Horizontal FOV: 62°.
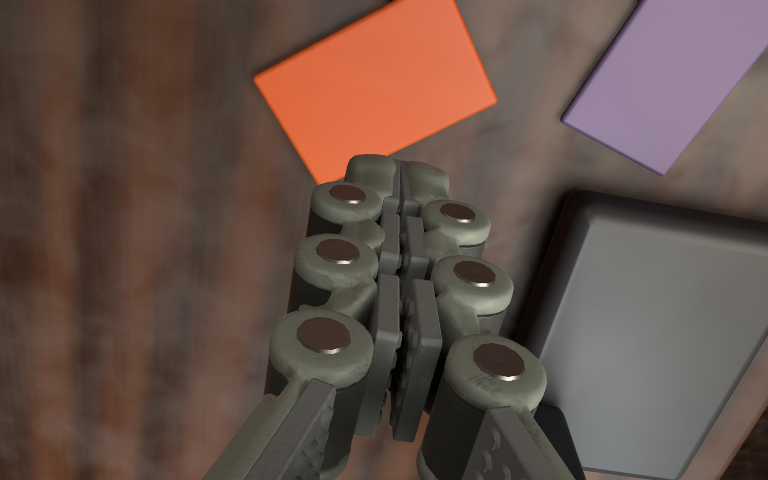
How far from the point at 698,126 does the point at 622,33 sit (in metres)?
0.06

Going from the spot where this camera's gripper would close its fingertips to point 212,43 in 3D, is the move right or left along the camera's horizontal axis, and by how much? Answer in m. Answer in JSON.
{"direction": "left", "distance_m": 0.082}

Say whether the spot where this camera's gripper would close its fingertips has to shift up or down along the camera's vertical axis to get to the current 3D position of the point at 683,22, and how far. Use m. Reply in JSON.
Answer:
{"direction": "up", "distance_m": 0.096}

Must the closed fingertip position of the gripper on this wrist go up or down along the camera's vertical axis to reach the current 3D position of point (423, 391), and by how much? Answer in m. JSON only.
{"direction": "down", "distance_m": 0.027}

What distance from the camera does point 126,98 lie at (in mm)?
310

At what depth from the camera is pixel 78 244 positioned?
0.35m

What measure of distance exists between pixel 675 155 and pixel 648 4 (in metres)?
0.08

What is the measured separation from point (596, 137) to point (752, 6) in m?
0.09

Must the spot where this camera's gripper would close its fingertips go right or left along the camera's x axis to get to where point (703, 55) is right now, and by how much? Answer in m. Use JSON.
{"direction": "right", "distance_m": 0.146}

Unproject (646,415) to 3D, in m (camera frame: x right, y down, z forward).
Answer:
(0.153, 0.102, 0.372)

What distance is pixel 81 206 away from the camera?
339 mm

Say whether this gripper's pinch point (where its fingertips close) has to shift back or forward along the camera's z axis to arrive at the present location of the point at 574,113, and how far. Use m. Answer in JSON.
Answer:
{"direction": "forward", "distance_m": 0.160}

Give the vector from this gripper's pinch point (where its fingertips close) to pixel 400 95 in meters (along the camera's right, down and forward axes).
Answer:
(0.006, -0.066, 0.155)

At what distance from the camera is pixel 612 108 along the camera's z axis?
30.8 cm

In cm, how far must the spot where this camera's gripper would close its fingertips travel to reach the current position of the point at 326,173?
18.0

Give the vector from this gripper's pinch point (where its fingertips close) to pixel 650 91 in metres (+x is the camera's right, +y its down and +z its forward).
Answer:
(0.125, -0.068, 0.154)

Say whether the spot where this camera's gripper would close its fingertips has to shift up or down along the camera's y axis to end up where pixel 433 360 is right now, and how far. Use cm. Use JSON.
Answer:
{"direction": "down", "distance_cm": 2.1}

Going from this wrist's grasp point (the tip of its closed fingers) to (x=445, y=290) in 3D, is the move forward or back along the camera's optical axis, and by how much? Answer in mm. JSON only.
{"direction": "back", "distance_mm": 40}

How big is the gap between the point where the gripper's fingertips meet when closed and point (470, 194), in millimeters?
192

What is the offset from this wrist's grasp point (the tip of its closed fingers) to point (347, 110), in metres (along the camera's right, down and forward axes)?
(-0.019, -0.060, 0.159)
